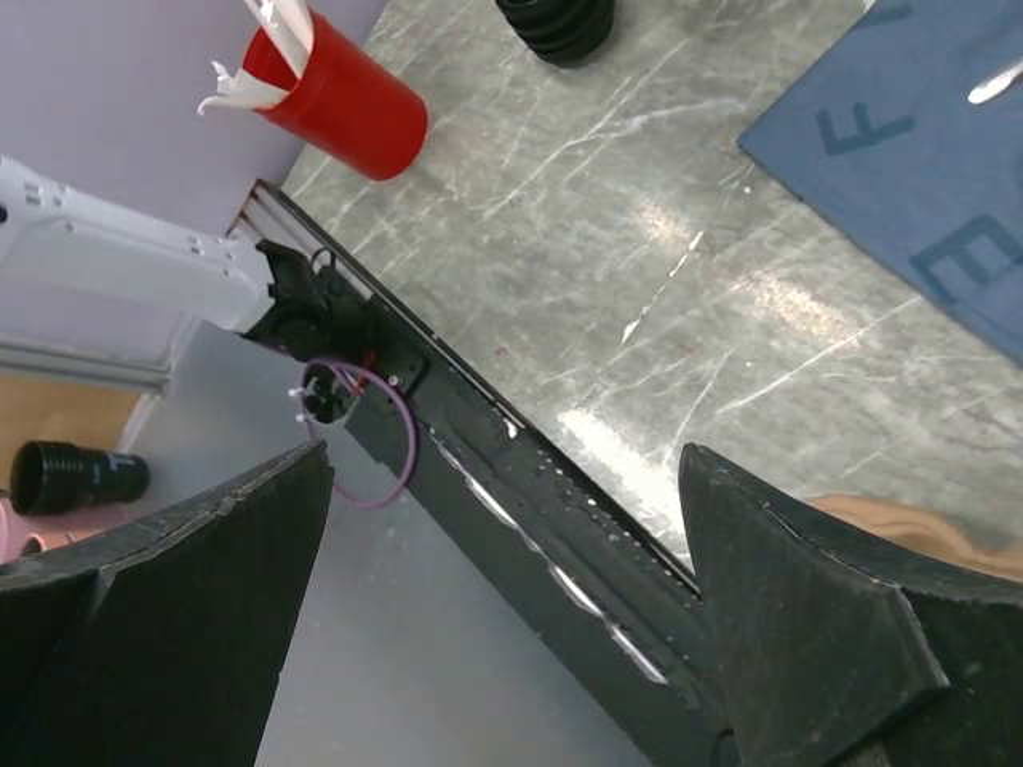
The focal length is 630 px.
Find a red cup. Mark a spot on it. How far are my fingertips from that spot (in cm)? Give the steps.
Where the fingertips would meet: at (501, 458), depth ≈ 14.9 cm
Red cup: at (349, 107), depth ≈ 59.1 cm
Forward = object depth - fingertip depth = 59.1 - 14.9 = 44.2 cm
Right of the fingertips ≈ -16.0 cm
Down from the fingertips ≈ -27.6 cm
Total distance = sqrt(forward^2 + right^2 + down^2) = sqrt(44.2^2 + (-16.0)^2 + (-27.6)^2) = 54.5 cm
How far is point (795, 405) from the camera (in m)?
0.44
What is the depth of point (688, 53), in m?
0.53
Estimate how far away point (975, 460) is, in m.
0.39
